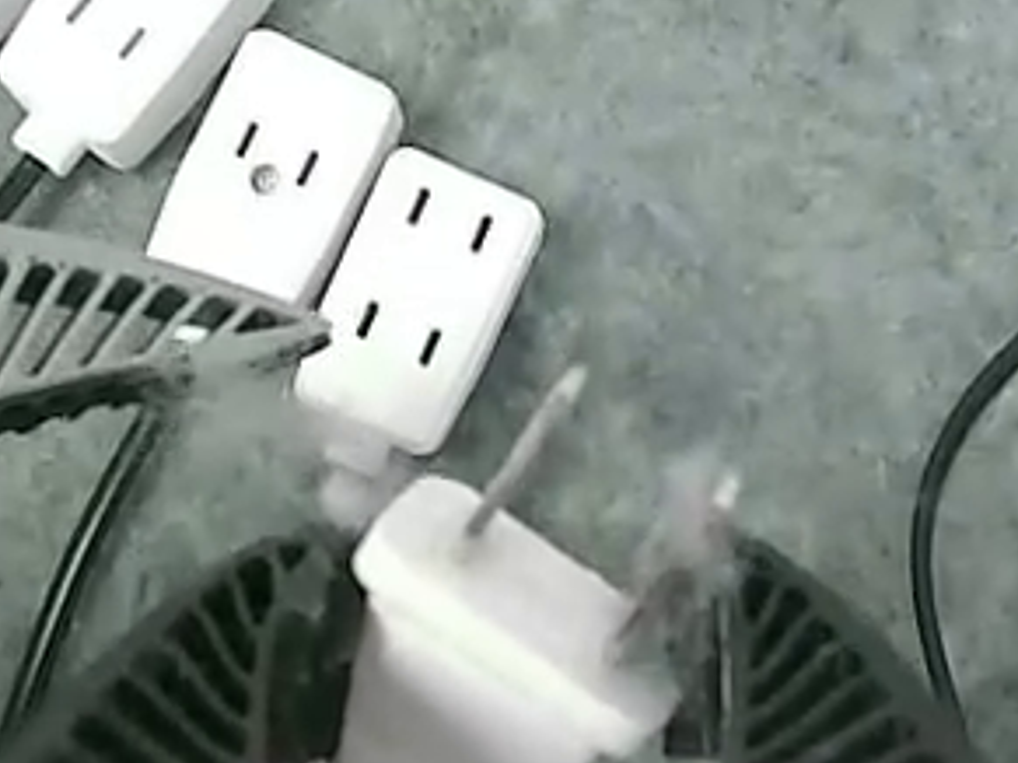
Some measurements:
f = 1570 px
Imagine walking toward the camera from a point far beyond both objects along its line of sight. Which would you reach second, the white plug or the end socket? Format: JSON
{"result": "the white plug"}
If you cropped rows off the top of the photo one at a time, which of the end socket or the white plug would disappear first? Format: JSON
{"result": "the end socket"}
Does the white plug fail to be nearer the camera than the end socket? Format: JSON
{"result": "no"}
